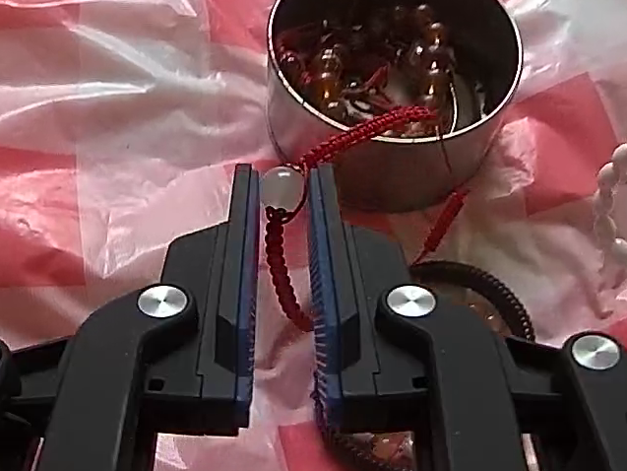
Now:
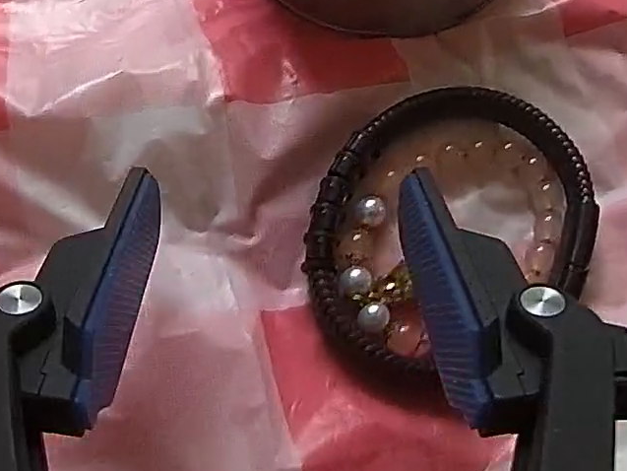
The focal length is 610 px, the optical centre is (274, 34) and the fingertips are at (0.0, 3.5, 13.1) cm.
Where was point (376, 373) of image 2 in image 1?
out of view
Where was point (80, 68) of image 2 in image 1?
[139, 233]
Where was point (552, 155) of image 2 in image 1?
[506, 313]
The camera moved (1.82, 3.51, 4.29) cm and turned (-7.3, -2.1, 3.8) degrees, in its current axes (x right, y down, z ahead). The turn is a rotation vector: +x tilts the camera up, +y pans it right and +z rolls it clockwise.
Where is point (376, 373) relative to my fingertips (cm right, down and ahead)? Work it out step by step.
Match in image 1: out of view, so can't triangulate
Depth ≈ 12.3 cm
Right of the camera ≈ 2.3 cm
Down from the camera ≈ 7.8 cm
Offset = (right, down, depth) - fingertips = (2.3, 7.8, 12.3) - (0.0, 3.5, 13.1) = (2.3, 4.3, -0.8) cm
Between the fingers? no
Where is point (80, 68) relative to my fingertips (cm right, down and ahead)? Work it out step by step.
Match in image 1: (139, 233)
Lens distortion: large, but it has little effect on this depth
Without the rotation = (139, 233) rotated by (7.3, 2.1, -3.8) degrees = (177, 156)
Shift in x = 177 - 80 = 97 px
Pixels from centre = 177 - 274 = -97 px
Depth = (focal length · move right - pixels from centre · move ahead) / shift = (610 · 1.82 - (-97) · 4.29) / 97 = (1110.2 - (-416.13)) / 97 = 1526.33 / 97 = 15.7 cm
Right of the camera ≈ -5.2 cm
Down from the camera ≈ 0.9 cm
Offset = (right, down, depth) - fingertips = (-5.2, 0.9, 15.7) - (0.0, 3.5, 13.1) = (-5.2, -2.6, 2.6) cm
Between the fingers? no
